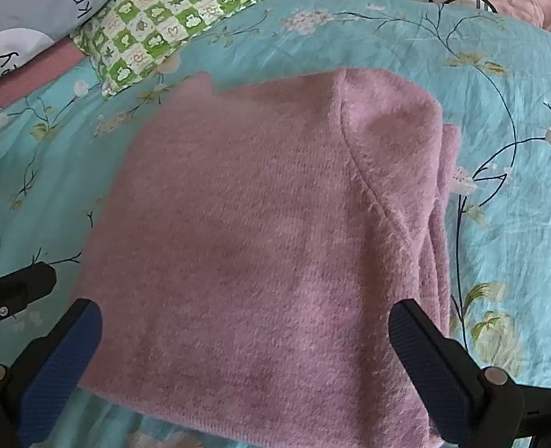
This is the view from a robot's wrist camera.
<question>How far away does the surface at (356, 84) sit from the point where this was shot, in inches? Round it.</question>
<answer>9in</answer>
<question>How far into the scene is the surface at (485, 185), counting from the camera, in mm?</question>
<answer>217mm</answer>
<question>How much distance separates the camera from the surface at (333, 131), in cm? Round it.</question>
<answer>19cm</answer>
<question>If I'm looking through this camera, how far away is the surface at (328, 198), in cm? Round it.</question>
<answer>17cm</answer>
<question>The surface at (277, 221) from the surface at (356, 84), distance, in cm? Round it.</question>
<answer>13cm</answer>
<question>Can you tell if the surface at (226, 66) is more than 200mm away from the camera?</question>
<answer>yep</answer>
